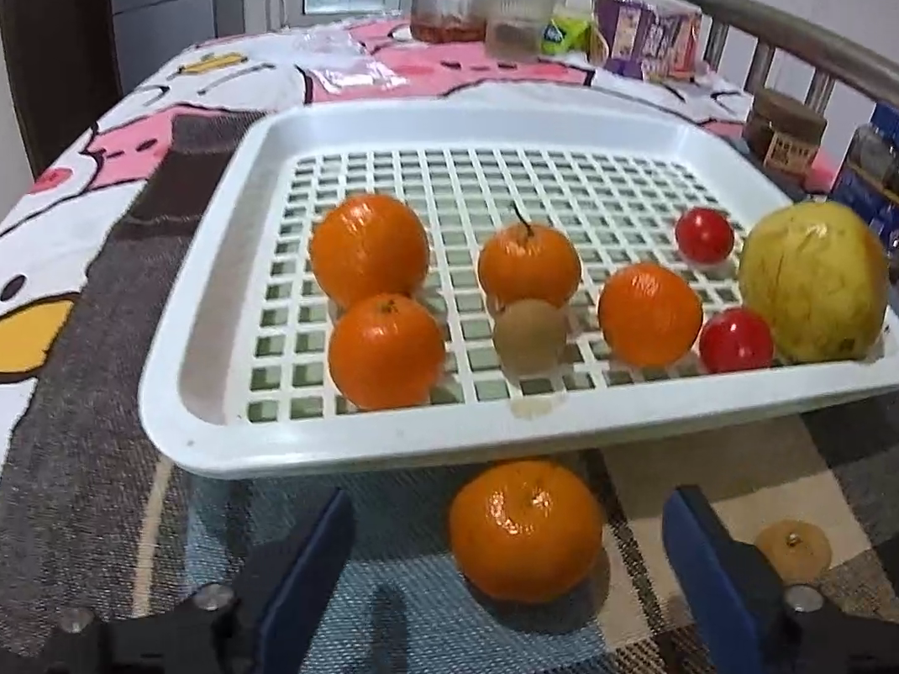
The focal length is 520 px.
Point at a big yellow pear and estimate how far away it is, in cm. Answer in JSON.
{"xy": [813, 282], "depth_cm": 16.9}
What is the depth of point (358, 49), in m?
0.517
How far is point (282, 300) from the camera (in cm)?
19.3
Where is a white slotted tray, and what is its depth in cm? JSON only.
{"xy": [238, 316], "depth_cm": 18.2}
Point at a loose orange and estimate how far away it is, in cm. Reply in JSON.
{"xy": [525, 540], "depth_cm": 12.0}
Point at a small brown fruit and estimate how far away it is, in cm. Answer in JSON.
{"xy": [792, 547], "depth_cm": 13.0}
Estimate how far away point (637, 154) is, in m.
0.337
